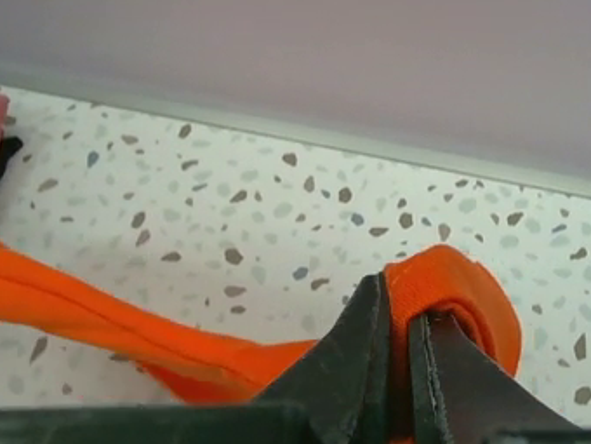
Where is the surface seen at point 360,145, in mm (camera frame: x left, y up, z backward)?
(-73, 84, -751)

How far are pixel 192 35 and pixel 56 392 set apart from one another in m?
0.37

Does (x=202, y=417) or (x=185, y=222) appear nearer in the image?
(x=202, y=417)

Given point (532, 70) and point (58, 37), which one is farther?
point (58, 37)

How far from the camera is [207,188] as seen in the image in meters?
0.75

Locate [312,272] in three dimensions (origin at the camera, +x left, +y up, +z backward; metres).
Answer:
(-0.018, -0.049, -0.679)

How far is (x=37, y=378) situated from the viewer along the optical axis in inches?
26.16

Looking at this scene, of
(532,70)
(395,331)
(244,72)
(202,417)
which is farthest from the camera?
(244,72)

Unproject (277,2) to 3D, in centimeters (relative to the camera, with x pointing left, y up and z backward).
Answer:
(1.6, 20.5, -64.6)

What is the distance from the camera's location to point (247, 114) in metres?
0.79

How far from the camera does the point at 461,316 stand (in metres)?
0.12

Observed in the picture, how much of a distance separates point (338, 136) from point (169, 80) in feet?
0.67

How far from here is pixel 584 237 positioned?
25.79 inches

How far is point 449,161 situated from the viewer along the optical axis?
0.72 meters

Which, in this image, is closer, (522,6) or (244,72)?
(522,6)

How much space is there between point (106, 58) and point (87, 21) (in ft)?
0.17

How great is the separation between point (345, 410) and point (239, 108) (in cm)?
73.8

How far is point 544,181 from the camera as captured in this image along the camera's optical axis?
0.69m

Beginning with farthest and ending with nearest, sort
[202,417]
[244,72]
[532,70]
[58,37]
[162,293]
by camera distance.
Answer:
1. [58,37]
2. [244,72]
3. [162,293]
4. [532,70]
5. [202,417]

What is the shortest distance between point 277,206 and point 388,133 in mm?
146

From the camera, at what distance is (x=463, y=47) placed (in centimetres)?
61.3

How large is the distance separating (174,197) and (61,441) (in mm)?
723

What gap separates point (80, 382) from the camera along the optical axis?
656mm
